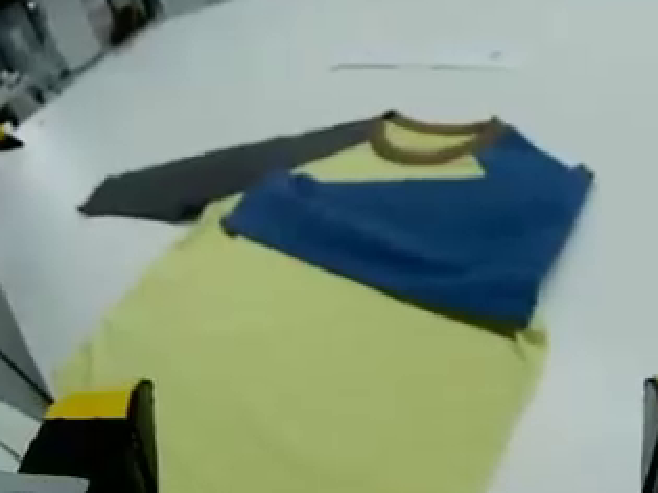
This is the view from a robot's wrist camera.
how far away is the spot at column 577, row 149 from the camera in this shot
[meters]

Around 0.327 meters.

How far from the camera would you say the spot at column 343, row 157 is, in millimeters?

Around 443 millimeters.

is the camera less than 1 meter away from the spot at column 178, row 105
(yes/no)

Yes.

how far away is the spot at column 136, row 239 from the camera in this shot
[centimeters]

Around 48.8 centimeters.

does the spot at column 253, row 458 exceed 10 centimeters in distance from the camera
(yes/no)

Yes.

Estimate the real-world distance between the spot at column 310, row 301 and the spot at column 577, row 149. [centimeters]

Around 25.4 centimeters.

